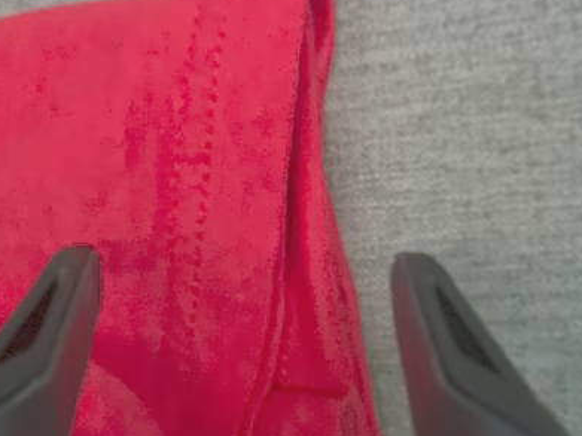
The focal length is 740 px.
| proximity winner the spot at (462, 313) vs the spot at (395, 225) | spot at (462, 313) |
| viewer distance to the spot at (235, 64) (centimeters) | 11.3 |
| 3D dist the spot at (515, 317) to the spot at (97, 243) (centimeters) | 6.8 |
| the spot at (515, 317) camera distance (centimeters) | 11.5 |
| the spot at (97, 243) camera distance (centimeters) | 12.2 |
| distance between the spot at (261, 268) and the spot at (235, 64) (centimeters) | 3.2 |
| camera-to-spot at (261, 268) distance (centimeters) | 11.3 |
